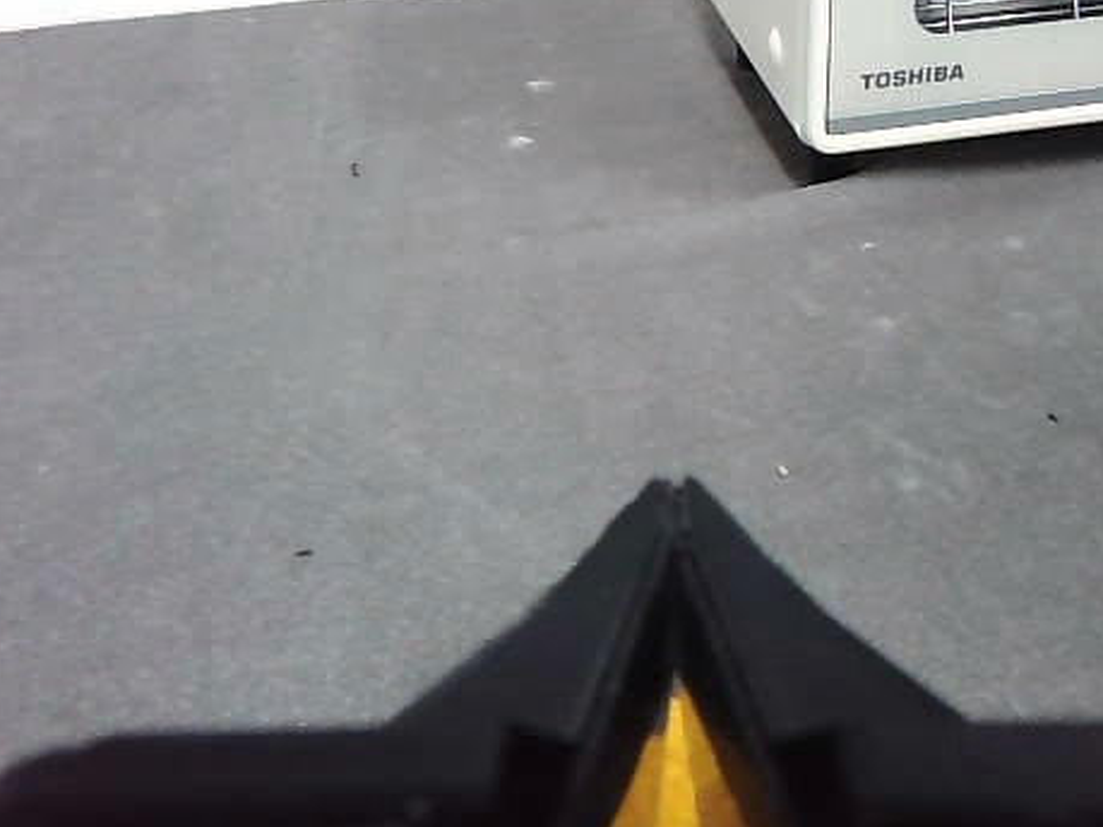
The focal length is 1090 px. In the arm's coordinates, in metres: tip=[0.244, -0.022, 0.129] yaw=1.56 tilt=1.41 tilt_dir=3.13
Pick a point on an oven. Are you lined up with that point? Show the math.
Oven: at (1012, 78)
Spot straight below the gripper: below the picture
Error right in the picture ~ 0.132 m
Error up in the picture ~ 0.322 m
Picture right, in the arm's axes = (cos(yaw), sin(yaw)) = (cos(1.56), sin(1.56)) = (0.011, 1.000)
Picture up, in the arm's axes = (-sin(yaw), cos(yaw)) = (-1.000, 0.011)
Move = error right * picture right + error up * picture up = 0.132 * (0.011, 1.000) + 0.322 * (-1.000, 0.011) = (-0.321, 0.136) m
Goal = tip + move = (0.244, -0.022) + (-0.321, 0.136) = (-0.077, 0.114) m
Length of the move = sqrt((-0.321)**2 + 0.136**2) = 0.349 m
Lined up (within 0.02 m)? 0.349 >= 0.02, so no
